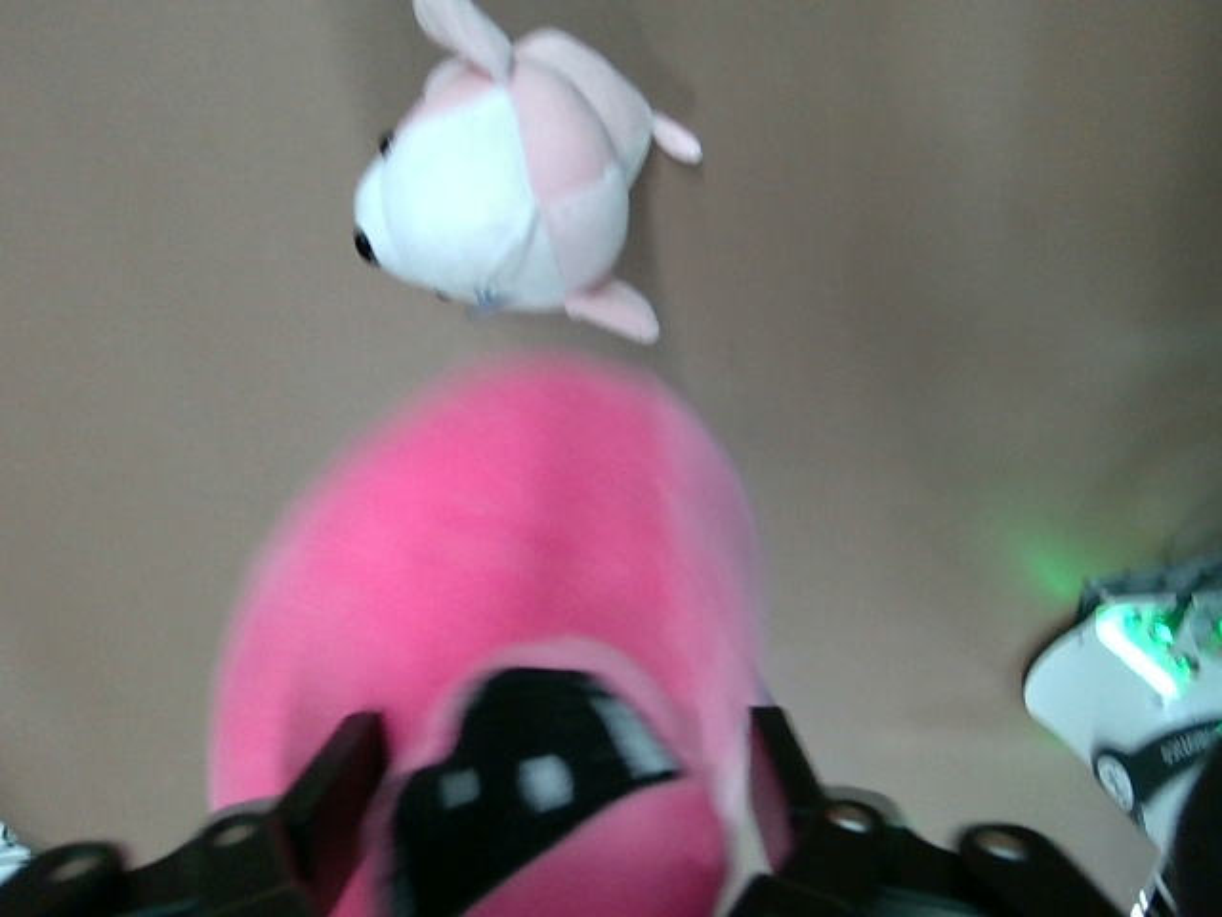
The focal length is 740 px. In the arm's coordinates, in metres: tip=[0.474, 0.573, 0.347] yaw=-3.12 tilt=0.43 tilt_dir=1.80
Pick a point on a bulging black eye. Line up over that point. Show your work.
Bulging black eye: pixel (365, 247)
Going straight down, the gripper lands at: (537, 277)
Offset right in the image ≈ -0.069 m
Offset up in the image ≈ 0.056 m
Image right, in the arm's axes = (cos(yaw), sin(yaw)) = (cos(-3.12), sin(-3.12)) = (-1.000, -0.022)
Image up, in the arm's axes = (-sin(yaw), cos(yaw)) = (0.022, -1.000)
Move = offset right * image right + offset up * image up = -0.069 * (-1.000, -0.022) + 0.056 * (0.022, -1.000) = (0.070, -0.054) m
Target = tip + move = (0.474, 0.573) + (0.070, -0.054) = (0.544, 0.519) m
Distance to move = sqrt(0.070^2 + (-0.054)^2) = 0.088 m
Lined up before the move (within 0.02 m)? 0.088 >= 0.02, so no
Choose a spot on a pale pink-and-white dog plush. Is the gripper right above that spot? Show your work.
Pale pink-and-white dog plush: pixel (506, 193)
Going straight down, the gripper lands at: (537, 277)
Offset right in the image ≈ -0.009 m
Offset up in the image ≈ 0.080 m
Image right, in the arm's axes = (cos(yaw), sin(yaw)) = (cos(-3.12), sin(-3.12)) = (-1.000, -0.022)
Image up, in the arm's axes = (-sin(yaw), cos(yaw)) = (0.022, -1.000)
Move = offset right * image right + offset up * image up = -0.009 * (-1.000, -0.022) + 0.080 * (0.022, -1.000) = (0.011, -0.080) m
Target = tip + move = (0.474, 0.573) + (0.011, -0.080) = (0.485, 0.493) m
Distance to move = sqrt(0.011^2 + (-0.080)^2) = 0.081 m
Lined up (within 0.02 m)? 0.081 >= 0.02, so no
